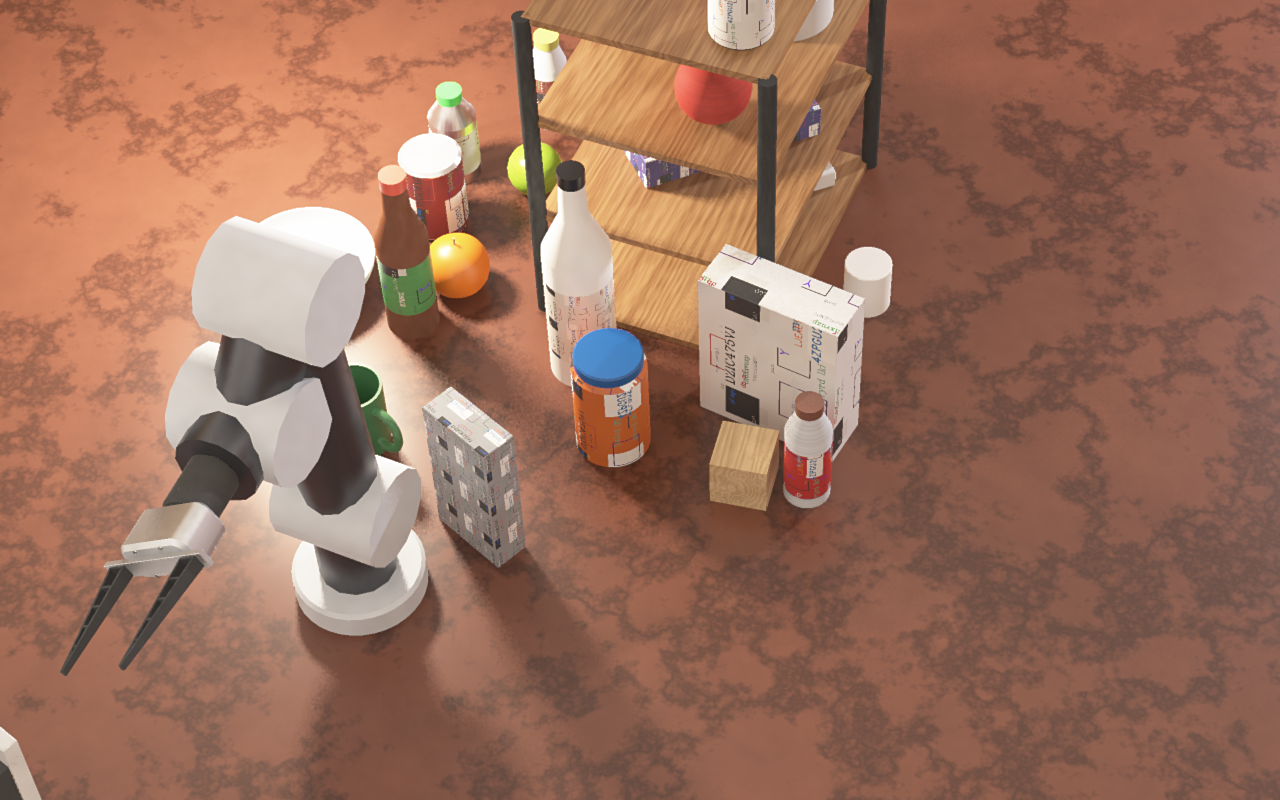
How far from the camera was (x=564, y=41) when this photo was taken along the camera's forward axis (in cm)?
309.7

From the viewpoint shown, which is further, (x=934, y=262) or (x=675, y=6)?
(x=934, y=262)

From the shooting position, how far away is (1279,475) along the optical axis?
2606 millimetres

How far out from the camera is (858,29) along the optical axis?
10.151ft

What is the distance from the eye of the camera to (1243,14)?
10.136 ft

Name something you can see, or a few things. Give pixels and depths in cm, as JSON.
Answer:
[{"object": "jar", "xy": [610, 397], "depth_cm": 254.6}]

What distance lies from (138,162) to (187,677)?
2.537 feet

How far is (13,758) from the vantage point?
1681mm

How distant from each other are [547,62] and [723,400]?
20.34 inches

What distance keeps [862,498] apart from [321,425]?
644 millimetres

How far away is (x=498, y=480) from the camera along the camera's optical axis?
246.2 cm

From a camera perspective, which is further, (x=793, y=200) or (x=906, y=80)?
(x=906, y=80)

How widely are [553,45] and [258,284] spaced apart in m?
0.88

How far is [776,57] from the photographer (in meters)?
2.42

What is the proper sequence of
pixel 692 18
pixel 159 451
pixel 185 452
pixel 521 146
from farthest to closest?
pixel 521 146 → pixel 159 451 → pixel 692 18 → pixel 185 452

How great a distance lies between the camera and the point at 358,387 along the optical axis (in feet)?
8.73

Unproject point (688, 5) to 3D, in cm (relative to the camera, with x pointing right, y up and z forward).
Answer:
(4.9, 40.1, 247.5)

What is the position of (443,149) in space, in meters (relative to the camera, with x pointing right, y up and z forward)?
(-0.227, 0.290, 2.815)
